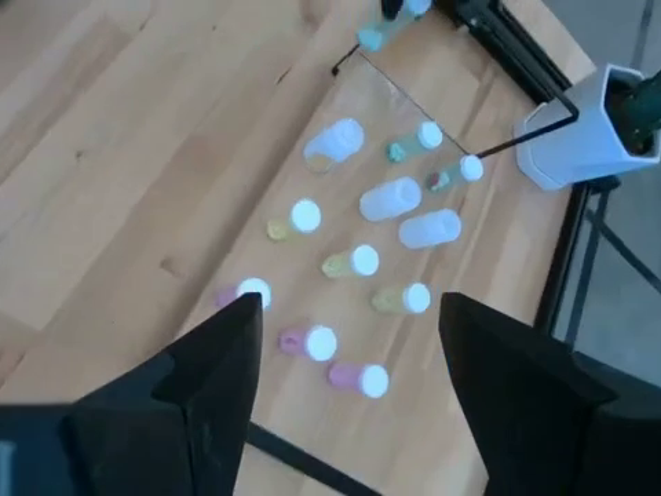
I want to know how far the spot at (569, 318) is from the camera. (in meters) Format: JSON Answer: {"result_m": 2.166}
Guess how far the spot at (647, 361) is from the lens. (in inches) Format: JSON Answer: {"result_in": 96.2}
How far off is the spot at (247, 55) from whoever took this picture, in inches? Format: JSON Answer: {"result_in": 18.9}
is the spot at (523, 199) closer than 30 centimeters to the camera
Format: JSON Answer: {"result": false}
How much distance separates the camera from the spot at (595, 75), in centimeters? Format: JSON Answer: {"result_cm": 61.0}
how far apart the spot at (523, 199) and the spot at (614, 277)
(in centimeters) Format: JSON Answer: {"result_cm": 211.0}
